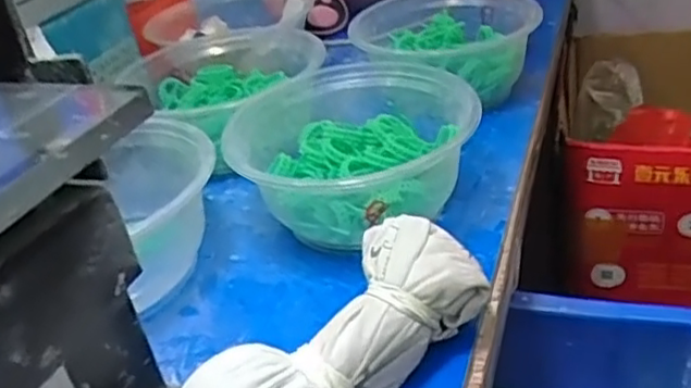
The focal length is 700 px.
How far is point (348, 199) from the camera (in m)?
0.365
